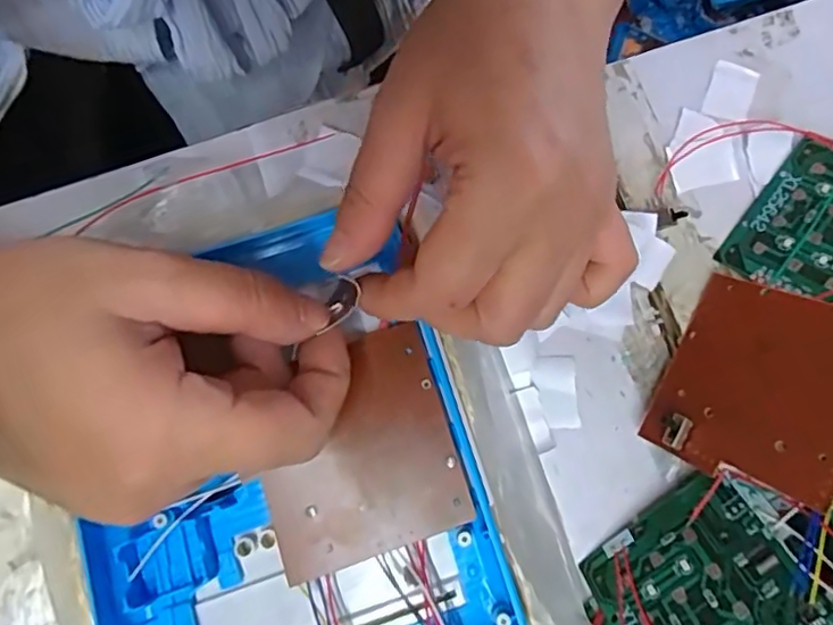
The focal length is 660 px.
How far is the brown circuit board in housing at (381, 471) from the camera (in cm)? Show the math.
Edges: (356, 339), (420, 542)
Physical span ≈ 7.6 cm
Apparent span = sqrt((420 - 356)^2 + (542 - 339)^2) = 213 px
Distance = focal length * physical span / apparent span = 660 * 7.6 / 213 = 23.5 cm
